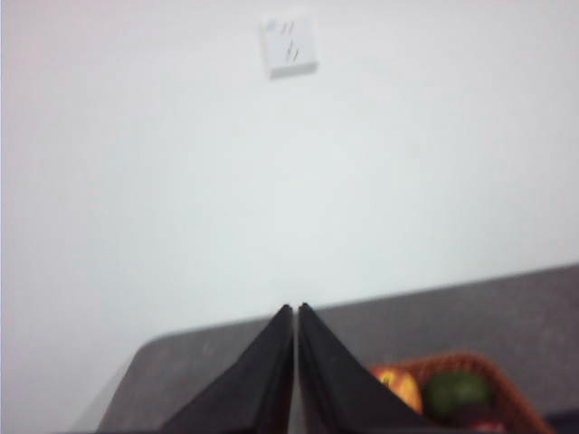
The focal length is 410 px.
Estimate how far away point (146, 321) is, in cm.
78.8
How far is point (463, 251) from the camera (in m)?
0.83
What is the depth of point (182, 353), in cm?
74.1
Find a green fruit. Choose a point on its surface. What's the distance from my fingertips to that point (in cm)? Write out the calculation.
Where the fingertips would meet: at (299, 316), depth ~ 12.3 cm
Green fruit: at (449, 391), depth ~ 47.5 cm
Ahead = object depth - fingertip depth = 47.5 - 12.3 = 35.2 cm
Right of the fingertips ~ 17.5 cm
Down from the fingertips ~ 17.0 cm
Total distance = sqrt(ahead**2 + right**2 + down**2) = sqrt(35.2**2 + 17.5**2 + 17.0**2) = 42.8 cm
